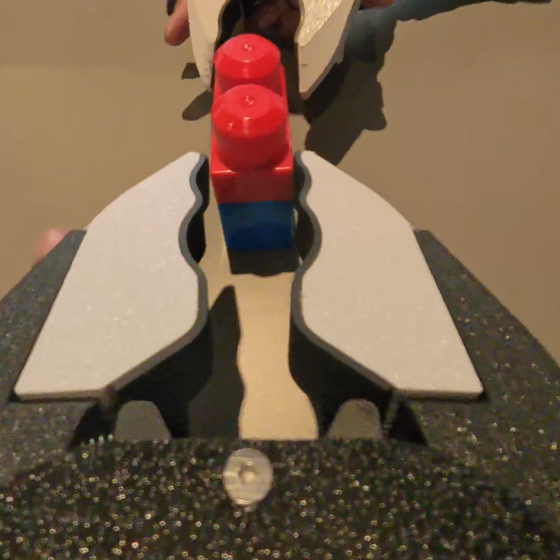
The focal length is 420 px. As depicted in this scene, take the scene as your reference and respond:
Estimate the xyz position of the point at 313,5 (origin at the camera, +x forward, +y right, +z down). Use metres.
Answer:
(0.162, 0.015, -0.119)

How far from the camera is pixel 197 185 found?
10.7cm

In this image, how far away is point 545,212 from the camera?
207 mm

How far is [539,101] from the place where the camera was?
241mm

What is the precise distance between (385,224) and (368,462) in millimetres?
54

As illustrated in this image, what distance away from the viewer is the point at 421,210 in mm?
208

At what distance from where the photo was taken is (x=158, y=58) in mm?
263

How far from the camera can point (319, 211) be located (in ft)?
0.321

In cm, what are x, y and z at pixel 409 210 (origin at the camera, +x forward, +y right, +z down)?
(20.8, 6.3, -3.6)

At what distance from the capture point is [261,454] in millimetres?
57

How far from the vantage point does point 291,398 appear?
0.562 ft

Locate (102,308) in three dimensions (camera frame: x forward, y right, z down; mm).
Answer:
(75, -32, 4)

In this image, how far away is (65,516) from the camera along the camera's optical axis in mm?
51
